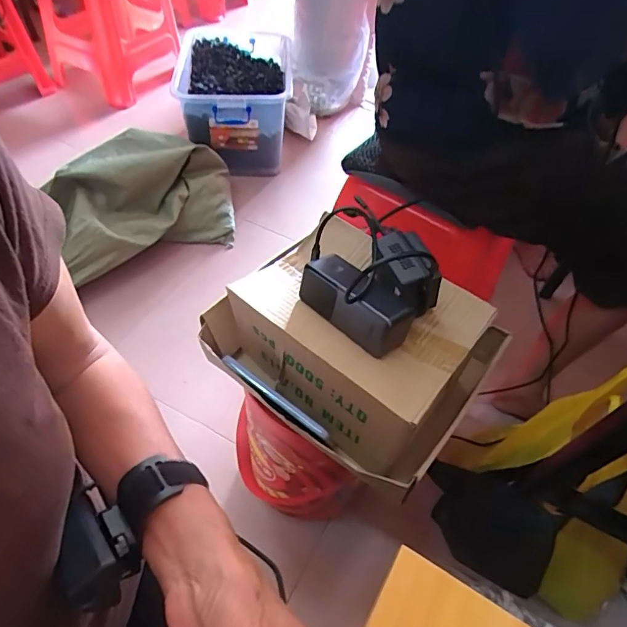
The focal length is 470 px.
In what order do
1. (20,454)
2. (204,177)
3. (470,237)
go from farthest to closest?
1. (204,177)
2. (470,237)
3. (20,454)

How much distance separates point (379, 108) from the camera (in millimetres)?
655

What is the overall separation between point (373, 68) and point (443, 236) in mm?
1069

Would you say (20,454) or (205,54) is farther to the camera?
(205,54)

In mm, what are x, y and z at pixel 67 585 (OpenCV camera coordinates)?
(-137, 152, 261)

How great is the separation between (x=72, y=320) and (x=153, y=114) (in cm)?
161.1

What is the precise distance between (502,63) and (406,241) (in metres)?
0.222

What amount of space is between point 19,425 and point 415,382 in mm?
358

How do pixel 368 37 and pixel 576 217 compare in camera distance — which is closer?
pixel 576 217

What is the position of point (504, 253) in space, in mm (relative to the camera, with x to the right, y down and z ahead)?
(300, -94, 739)

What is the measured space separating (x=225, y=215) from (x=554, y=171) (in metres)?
0.829

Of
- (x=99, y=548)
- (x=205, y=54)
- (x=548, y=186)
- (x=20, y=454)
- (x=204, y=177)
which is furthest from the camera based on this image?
(x=205, y=54)

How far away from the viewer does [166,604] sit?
25.9 centimetres

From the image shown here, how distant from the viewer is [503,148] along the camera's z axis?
606mm

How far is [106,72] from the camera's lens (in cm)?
145.3

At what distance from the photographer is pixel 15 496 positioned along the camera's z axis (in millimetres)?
224

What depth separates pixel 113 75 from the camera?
1.455 meters

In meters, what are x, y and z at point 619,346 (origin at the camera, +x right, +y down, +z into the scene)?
(0.626, 0.068, 0.962)

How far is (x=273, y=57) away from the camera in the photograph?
1383 mm

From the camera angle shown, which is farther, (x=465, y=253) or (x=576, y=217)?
(x=465, y=253)

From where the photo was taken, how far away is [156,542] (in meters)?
0.282

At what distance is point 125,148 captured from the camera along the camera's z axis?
3.890 feet

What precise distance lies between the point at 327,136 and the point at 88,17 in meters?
0.780
